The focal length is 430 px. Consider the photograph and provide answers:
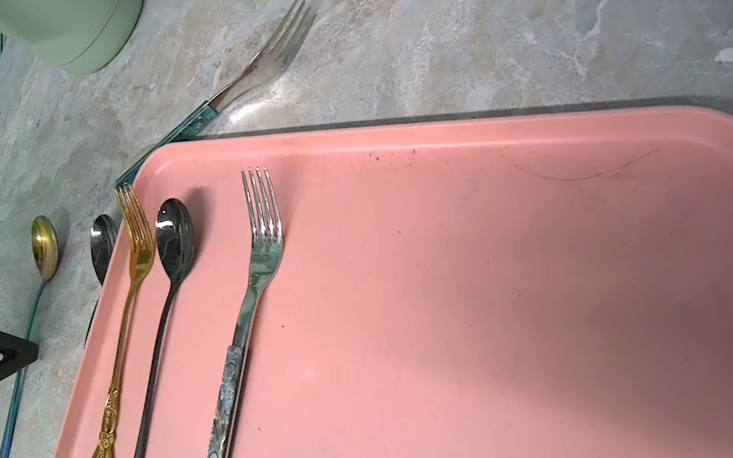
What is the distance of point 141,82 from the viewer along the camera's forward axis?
379 millimetres

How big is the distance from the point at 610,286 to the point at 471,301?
0.177 feet

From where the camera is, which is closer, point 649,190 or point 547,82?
point 649,190

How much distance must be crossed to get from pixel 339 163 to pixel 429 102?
2.36 inches

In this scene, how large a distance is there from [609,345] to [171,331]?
0.244 metres

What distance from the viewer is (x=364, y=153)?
9.53 inches

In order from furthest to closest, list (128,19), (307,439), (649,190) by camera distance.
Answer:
(128,19) > (307,439) > (649,190)

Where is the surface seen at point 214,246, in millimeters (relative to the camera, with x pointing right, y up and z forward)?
(-100, -11, 270)

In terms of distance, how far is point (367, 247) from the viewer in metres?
0.229

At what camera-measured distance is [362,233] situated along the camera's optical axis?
9.09 inches

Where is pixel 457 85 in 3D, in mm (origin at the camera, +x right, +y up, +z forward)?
(49, 74, 247)

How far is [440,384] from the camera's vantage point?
204mm

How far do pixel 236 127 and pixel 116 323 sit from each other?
6.34 inches

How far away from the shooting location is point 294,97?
0.290m

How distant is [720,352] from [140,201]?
340 mm

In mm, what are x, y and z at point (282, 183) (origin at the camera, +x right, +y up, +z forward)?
(-53, 26, 262)

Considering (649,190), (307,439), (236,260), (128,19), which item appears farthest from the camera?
(128,19)

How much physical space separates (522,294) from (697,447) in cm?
7.4

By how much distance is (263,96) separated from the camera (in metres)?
0.302

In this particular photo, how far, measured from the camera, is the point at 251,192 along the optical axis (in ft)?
0.868

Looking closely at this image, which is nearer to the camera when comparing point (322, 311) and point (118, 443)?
point (322, 311)

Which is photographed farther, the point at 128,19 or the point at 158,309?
the point at 128,19

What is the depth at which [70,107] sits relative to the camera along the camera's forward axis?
1.403 ft
